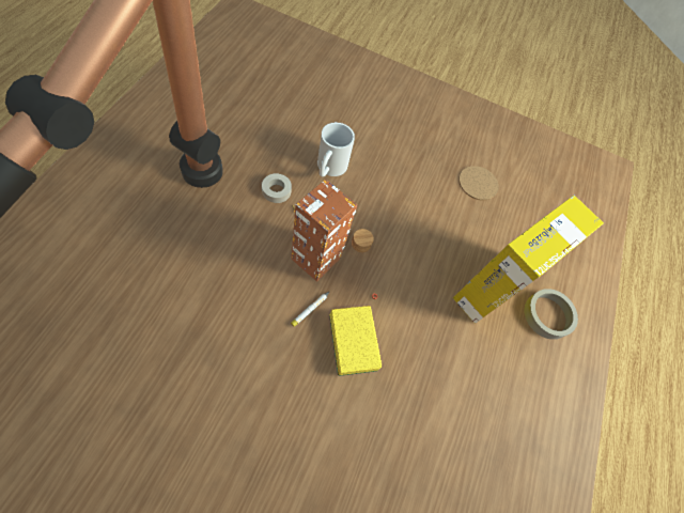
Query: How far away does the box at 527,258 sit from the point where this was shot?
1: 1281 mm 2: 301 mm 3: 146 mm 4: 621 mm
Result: 4
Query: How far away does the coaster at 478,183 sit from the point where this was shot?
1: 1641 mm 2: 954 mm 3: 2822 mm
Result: 2
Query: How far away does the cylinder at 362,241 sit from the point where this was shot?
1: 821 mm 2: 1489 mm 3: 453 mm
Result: 1
